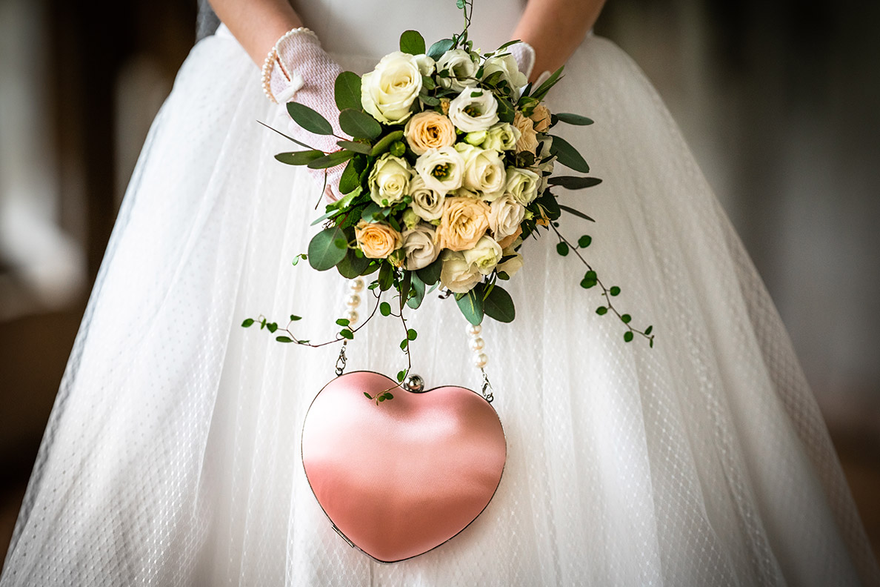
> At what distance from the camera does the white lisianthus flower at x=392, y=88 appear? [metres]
Around 0.503m
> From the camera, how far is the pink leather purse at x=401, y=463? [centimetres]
Around 55.5cm
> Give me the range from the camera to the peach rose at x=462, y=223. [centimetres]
Around 50.5cm
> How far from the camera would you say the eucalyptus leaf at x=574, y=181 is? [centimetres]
Around 60.9cm
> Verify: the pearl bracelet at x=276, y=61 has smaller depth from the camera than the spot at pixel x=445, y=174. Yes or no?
No
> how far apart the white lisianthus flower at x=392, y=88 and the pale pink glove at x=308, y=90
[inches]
Around 5.9in
